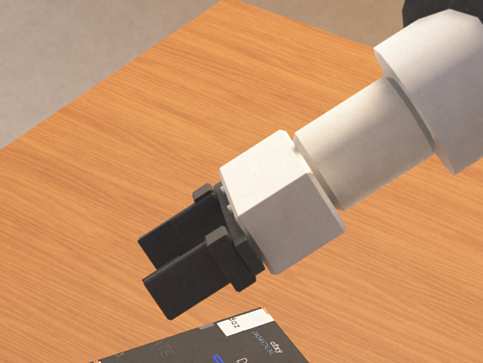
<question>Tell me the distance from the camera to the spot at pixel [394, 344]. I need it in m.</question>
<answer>1.15</answer>
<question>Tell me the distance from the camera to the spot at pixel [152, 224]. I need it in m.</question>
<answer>1.27</answer>
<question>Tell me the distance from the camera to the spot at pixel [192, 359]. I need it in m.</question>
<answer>1.11</answer>
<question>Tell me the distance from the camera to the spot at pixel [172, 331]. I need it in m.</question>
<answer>1.15</answer>
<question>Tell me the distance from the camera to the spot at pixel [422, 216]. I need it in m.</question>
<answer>1.29</answer>
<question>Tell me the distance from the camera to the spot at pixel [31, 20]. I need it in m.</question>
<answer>3.00</answer>
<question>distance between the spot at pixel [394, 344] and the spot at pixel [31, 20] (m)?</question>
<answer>1.98</answer>
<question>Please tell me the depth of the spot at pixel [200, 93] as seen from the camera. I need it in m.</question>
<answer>1.44</answer>
